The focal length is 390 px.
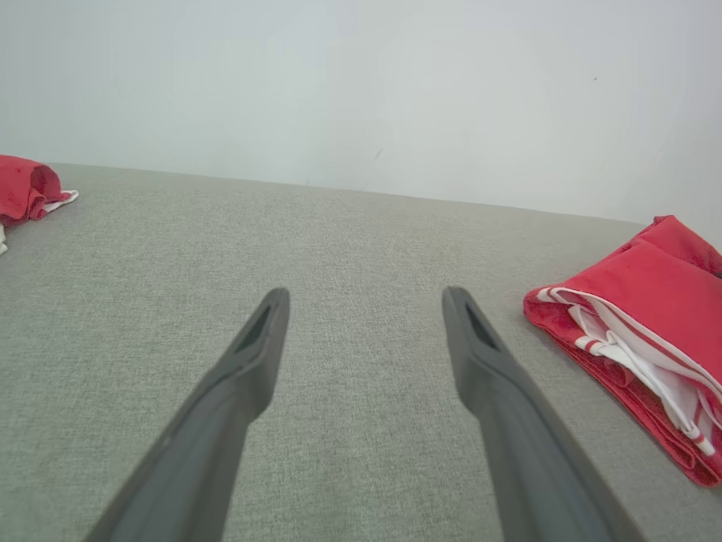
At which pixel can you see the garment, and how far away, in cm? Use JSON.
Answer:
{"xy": [662, 319], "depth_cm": 25.7}

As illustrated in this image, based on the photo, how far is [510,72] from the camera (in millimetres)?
656

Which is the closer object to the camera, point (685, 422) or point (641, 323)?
point (685, 422)

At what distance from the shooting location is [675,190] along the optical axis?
864mm

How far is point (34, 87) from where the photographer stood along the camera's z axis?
521 millimetres

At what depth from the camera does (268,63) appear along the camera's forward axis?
1.878 feet

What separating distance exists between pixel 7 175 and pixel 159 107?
13.92 inches

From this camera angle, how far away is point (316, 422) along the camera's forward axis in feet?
0.60

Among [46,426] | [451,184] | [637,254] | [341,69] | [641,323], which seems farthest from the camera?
[451,184]

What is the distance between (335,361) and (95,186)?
0.948 feet

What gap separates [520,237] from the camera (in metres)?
0.41

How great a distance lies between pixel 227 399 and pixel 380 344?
16.5 cm

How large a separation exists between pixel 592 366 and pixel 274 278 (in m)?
0.22

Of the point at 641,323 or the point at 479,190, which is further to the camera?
the point at 479,190

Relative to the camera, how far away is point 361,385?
0.20m

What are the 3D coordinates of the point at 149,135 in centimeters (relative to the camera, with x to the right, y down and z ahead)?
(-32.4, -20.8, 58.5)

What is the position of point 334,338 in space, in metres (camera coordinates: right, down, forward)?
(-0.016, 0.040, 0.225)

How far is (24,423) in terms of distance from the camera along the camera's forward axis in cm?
15.4
